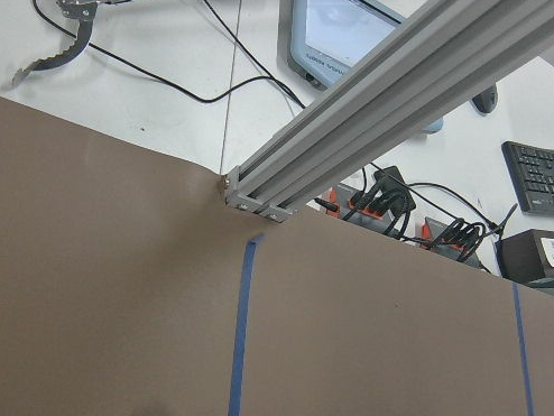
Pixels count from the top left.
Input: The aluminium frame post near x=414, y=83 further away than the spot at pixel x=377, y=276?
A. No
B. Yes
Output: A
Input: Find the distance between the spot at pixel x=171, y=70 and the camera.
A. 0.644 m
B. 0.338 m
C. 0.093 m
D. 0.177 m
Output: A
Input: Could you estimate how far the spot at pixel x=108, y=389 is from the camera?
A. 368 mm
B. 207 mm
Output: A
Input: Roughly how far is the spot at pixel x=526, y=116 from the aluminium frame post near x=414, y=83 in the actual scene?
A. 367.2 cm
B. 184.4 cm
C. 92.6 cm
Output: C
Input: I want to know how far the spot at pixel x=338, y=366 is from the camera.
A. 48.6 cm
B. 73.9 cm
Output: A
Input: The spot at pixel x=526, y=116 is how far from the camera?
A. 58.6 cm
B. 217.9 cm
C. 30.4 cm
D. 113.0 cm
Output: D
